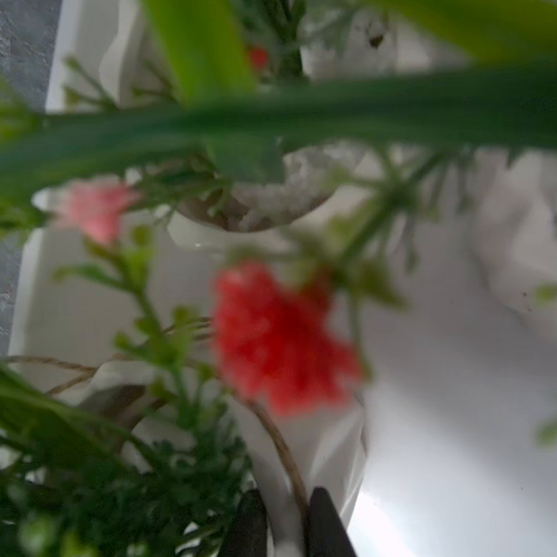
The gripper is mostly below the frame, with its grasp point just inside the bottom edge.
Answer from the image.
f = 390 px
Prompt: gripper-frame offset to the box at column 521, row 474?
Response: Right by 0.086 m, down by 0.030 m, forward by 0.040 m

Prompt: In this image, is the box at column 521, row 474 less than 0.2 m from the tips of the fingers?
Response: Yes

